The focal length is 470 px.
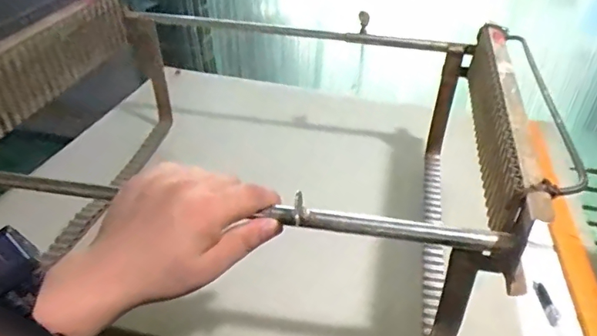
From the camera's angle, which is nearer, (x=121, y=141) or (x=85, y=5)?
(x=85, y=5)

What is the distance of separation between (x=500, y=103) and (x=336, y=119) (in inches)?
17.43

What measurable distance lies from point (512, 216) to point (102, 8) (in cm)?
56.8

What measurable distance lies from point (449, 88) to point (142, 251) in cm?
49.7

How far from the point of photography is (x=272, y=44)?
1.47m

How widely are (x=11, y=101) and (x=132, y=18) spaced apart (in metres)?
0.26

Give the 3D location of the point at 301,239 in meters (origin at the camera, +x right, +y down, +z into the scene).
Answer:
(0.006, 0.090, 0.592)

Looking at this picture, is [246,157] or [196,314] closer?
[196,314]

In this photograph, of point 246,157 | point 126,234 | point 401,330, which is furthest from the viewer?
point 246,157

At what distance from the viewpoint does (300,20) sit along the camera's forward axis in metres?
1.54

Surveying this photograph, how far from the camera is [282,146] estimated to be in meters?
0.75

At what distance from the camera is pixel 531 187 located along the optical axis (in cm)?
33.3

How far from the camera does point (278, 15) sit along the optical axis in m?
1.49

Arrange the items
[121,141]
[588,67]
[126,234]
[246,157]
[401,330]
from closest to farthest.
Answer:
1. [126,234]
2. [401,330]
3. [246,157]
4. [121,141]
5. [588,67]

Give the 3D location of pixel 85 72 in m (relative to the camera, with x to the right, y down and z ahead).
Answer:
(-0.283, -0.128, 0.657)

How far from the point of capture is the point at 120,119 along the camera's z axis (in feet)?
2.71

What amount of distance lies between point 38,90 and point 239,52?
1.07m

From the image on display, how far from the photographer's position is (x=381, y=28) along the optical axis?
1.42 m

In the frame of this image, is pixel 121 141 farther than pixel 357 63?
No

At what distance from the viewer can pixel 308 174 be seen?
0.75 m

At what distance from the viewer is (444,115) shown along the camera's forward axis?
2.280 ft

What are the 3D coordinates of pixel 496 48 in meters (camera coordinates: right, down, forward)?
(0.234, -0.140, 0.539)

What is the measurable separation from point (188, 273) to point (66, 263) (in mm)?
80
